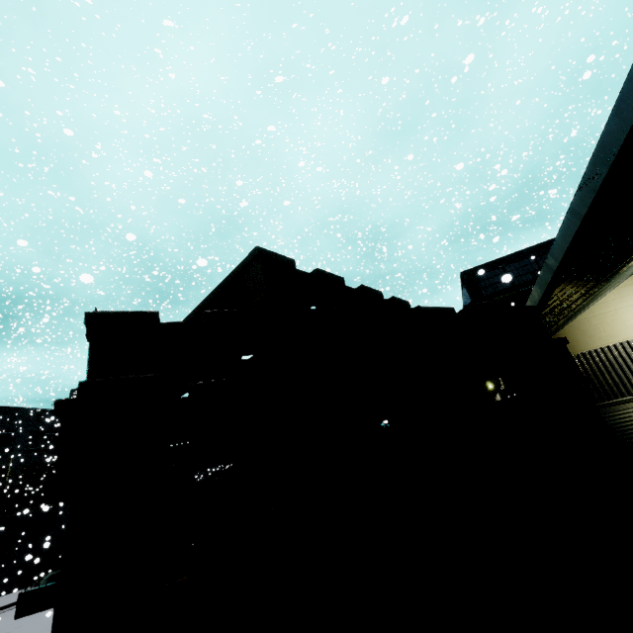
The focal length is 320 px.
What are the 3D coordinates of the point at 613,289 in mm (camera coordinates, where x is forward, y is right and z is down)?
(9938, 9332, -854)

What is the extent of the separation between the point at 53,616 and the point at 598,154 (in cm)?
410

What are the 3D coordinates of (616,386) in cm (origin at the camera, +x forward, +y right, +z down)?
(918, 871, 202)

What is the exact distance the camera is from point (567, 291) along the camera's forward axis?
17.3 feet

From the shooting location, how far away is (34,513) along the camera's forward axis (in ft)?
80.4

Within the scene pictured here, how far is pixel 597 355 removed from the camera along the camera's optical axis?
9586 millimetres

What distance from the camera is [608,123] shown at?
7.60 ft

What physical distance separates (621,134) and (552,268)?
7.01 feet

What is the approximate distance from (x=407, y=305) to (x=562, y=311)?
22.8ft

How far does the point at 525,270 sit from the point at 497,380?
17.4ft

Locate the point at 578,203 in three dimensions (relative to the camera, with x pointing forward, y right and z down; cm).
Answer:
(305, 252, -109)

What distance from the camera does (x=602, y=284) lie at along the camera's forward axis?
736cm

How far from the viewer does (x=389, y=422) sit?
1962cm

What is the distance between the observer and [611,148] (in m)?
2.41

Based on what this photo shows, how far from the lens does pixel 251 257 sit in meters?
1.11

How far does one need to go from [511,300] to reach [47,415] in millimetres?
44405

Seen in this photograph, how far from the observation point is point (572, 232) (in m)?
3.37
